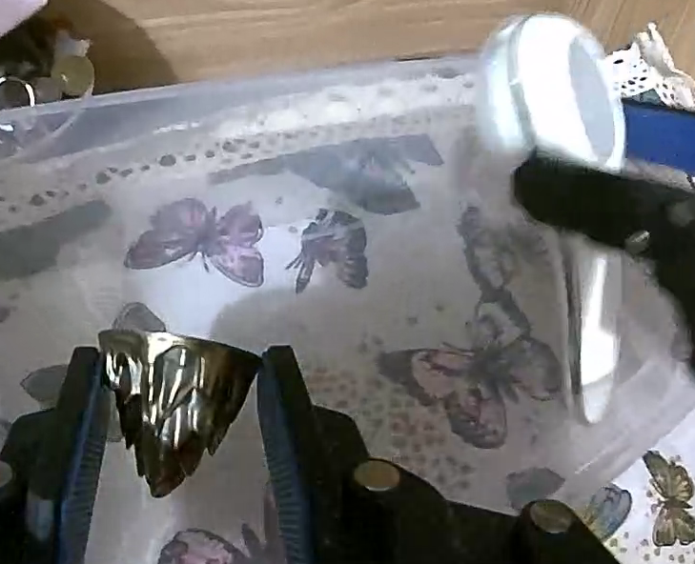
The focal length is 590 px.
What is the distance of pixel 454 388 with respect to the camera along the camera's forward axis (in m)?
0.216

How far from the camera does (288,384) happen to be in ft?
0.337

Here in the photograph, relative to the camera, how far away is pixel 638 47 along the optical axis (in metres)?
0.395

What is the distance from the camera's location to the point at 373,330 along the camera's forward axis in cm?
22.4

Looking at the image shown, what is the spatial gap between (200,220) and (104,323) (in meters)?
0.063

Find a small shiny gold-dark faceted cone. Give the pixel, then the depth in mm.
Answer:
[176,412], 100 mm

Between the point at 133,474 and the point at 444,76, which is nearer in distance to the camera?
the point at 133,474

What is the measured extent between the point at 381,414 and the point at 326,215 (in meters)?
0.094

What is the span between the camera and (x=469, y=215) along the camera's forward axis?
0.923 ft

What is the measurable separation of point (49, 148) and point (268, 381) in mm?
113

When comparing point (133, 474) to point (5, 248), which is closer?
point (133, 474)

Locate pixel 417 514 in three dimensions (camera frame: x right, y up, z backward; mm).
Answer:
(11, -31, -73)

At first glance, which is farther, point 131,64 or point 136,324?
point 131,64

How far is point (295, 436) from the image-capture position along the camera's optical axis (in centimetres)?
9.0

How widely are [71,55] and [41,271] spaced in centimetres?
9.3

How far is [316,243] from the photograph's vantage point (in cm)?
24.4

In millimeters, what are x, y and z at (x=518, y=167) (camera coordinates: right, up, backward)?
(45, 28, -147)

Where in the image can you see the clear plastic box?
[13, 150]

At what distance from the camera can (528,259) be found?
273 mm
